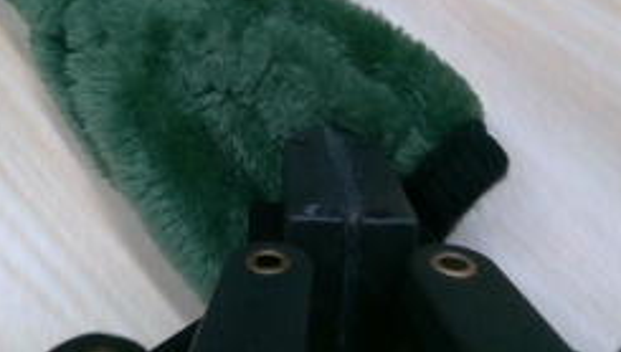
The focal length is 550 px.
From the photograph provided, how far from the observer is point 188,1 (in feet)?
0.332

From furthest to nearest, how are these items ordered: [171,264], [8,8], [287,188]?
[8,8]
[171,264]
[287,188]

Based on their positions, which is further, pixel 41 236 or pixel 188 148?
pixel 41 236

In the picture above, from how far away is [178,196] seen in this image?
9.1cm

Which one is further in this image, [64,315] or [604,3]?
[604,3]

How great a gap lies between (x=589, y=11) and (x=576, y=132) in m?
0.032

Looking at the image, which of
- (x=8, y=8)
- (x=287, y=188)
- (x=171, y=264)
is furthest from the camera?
(x=8, y=8)

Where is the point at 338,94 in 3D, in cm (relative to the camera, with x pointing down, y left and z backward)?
(-1.4, -0.5, -9.5)

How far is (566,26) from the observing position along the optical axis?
0.129 metres

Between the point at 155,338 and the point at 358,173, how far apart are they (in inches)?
2.14

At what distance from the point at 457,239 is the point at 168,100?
0.058 meters

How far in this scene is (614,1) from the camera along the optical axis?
131 millimetres

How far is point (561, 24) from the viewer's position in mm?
129

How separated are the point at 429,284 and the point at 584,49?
0.087m

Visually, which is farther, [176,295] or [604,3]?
[604,3]

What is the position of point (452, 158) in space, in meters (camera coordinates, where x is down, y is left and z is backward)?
(-0.003, -0.023, -0.090)

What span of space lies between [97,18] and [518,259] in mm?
95

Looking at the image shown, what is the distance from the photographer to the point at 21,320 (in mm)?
109

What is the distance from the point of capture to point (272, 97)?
0.312 ft

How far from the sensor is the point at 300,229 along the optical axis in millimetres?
74

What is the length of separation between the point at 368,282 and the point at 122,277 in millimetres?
59

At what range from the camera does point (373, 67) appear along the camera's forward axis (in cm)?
9.5

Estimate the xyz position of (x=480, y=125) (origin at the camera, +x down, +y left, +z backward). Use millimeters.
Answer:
(-9, -28, -93)
